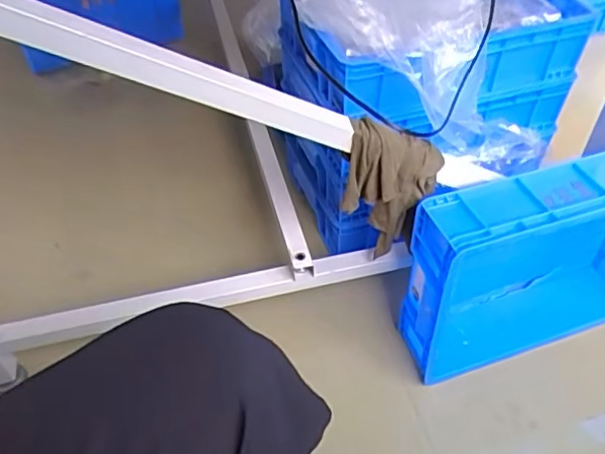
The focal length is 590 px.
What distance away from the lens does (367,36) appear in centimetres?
77.8

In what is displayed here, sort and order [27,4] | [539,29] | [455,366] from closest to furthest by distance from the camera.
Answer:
1. [27,4]
2. [539,29]
3. [455,366]

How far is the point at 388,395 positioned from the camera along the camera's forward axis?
85.8 centimetres

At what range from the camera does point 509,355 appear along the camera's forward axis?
927mm

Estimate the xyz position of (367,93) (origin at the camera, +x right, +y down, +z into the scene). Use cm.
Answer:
(8.9, -18.0, 80.2)

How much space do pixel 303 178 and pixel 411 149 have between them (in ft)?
1.342

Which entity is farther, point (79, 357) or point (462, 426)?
point (462, 426)

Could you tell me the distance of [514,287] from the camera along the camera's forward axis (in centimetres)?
98.3

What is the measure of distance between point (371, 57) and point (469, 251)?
270mm

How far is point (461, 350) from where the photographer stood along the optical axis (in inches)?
35.99

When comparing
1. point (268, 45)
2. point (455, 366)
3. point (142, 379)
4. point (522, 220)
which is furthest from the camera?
point (268, 45)

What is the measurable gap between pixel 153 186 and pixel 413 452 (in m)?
0.785

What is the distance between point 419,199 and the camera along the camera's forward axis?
2.532 feet

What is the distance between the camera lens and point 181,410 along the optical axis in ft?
1.316

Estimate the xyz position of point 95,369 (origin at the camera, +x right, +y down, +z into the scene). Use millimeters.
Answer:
(-146, 100, 419)

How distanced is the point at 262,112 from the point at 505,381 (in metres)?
0.558

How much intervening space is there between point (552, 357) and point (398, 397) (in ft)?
0.896

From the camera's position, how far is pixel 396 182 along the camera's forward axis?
75.1 centimetres

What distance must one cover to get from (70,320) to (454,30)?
643 millimetres

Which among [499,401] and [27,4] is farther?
[499,401]

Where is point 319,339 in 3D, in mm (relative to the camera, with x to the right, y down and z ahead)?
(29, 190, 994)

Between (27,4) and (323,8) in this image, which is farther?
(323,8)

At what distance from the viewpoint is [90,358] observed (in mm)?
427
